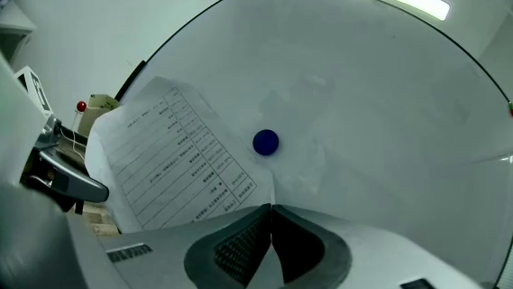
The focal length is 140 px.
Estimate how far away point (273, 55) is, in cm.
21.7
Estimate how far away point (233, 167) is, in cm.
15.8
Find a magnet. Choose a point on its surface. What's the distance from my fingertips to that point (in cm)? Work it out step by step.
Where the fingertips would meet: at (262, 198), depth ≈ 10.7 cm
Magnet: at (266, 142), depth ≈ 16.0 cm
Ahead = object depth - fingertip depth = 16.0 - 10.7 = 5.3 cm
Right of the fingertips ≈ 0.1 cm
Down from the fingertips ≈ -4.3 cm
Straight-line distance = √(ahead² + right² + down²) = √(5.3² + 0.1² + (-4.3)²) = 6.8 cm
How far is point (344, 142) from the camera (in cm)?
14.8
